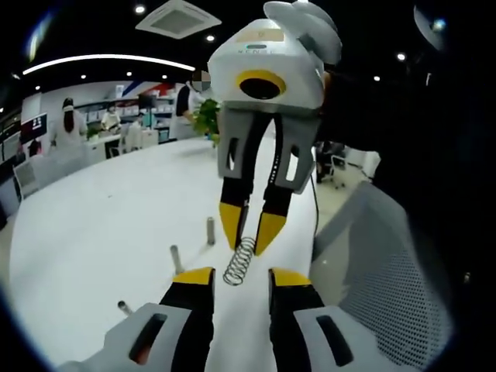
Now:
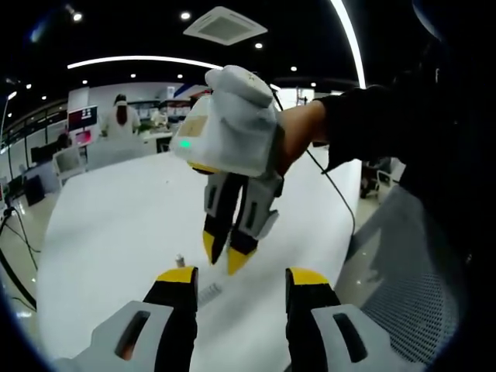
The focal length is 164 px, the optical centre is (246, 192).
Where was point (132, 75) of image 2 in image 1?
[83, 76]
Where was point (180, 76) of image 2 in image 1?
[129, 73]
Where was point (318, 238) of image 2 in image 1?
[277, 246]
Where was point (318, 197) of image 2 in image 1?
hidden
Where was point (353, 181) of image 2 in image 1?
hidden
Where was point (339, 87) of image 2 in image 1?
hidden
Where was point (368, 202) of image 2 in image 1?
[325, 187]
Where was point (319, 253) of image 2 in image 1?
[280, 265]
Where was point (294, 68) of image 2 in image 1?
hidden
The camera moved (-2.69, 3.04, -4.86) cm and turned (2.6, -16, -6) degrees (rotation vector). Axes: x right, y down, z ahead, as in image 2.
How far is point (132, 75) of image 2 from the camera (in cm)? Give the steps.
In image 1: (83, 76)
Lens distortion: too large to triangulate
Depth by eye ≈ 294.5 cm
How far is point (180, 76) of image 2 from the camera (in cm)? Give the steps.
In image 1: (129, 73)
Lens distortion: too large to triangulate
Depth by eye ≈ 385.1 cm
